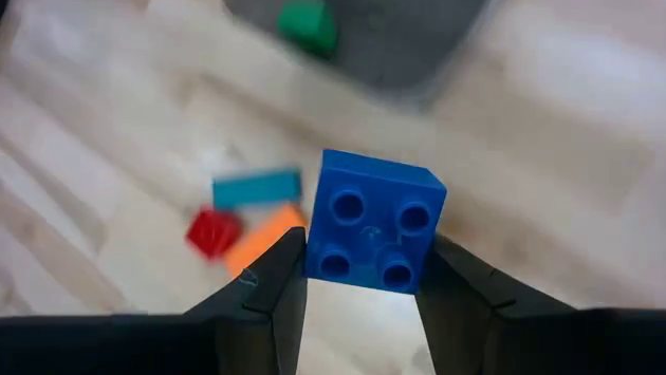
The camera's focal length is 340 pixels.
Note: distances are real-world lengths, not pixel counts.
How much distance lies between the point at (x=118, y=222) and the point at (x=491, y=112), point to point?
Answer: 336 millimetres
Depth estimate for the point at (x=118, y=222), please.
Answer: 326 millimetres
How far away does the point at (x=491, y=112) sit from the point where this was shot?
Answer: 226 millimetres
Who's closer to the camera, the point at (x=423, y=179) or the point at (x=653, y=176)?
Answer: the point at (x=423, y=179)
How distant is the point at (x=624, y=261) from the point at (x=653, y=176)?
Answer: 52 millimetres
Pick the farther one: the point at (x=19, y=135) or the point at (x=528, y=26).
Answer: the point at (x=19, y=135)
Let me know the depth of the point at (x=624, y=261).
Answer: 199 millimetres
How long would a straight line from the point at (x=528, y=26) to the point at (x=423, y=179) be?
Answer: 197 millimetres
